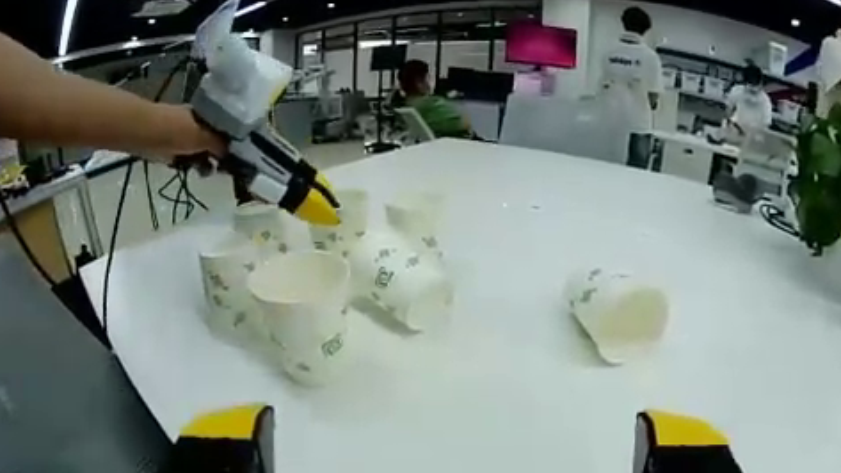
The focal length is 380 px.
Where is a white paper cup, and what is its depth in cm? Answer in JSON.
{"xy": [416, 212], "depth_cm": 37.4}
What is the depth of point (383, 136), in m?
4.91
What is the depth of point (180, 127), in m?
0.25
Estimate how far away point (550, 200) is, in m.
0.71
